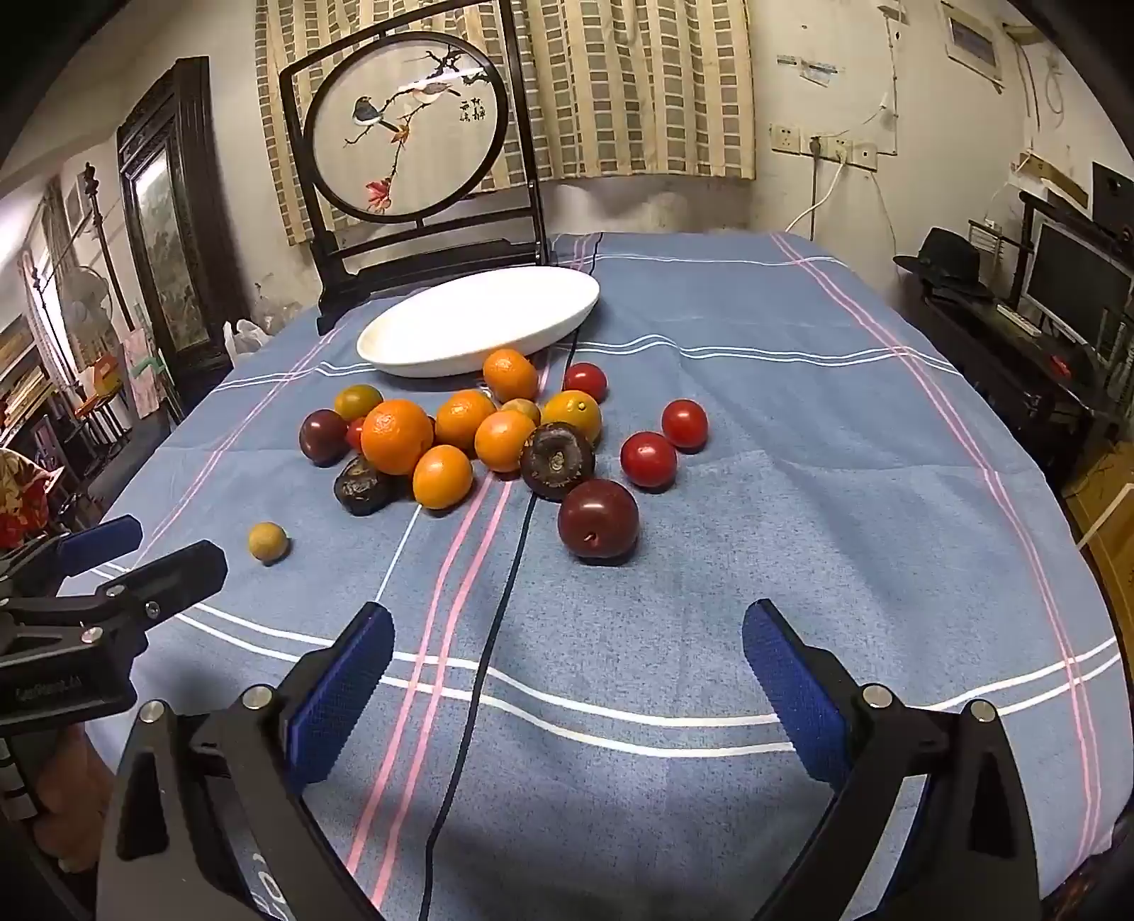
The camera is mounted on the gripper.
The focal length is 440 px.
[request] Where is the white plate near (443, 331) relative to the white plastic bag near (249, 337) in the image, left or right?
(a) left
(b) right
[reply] b
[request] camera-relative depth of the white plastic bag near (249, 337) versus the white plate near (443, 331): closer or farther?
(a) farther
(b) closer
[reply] a
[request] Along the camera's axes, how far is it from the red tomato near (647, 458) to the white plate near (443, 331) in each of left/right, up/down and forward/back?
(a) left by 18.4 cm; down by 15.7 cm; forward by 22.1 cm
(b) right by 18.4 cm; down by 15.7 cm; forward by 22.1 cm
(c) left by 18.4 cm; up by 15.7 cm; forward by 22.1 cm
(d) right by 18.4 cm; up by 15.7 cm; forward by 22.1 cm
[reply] c
